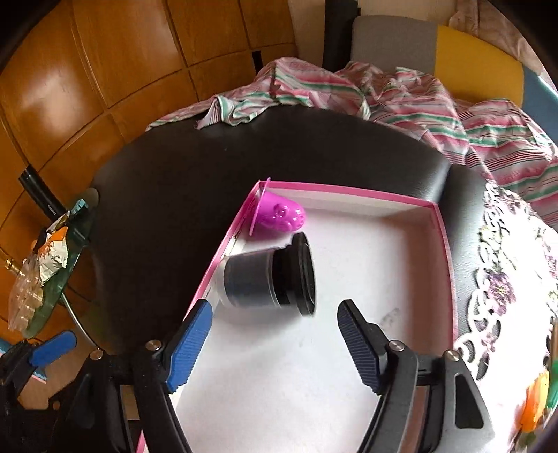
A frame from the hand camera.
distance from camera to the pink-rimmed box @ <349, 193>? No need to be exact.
19 centimetres
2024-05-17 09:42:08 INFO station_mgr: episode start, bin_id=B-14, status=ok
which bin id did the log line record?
The log line has bin id B-14.
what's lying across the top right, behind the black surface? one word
Cloth
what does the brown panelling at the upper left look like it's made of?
Looks like varnished wood
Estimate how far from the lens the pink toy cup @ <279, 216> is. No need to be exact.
19 centimetres
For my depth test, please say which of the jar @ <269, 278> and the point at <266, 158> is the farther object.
The point at <266, 158>
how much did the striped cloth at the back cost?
Can't tell the cloth's price from a photo.
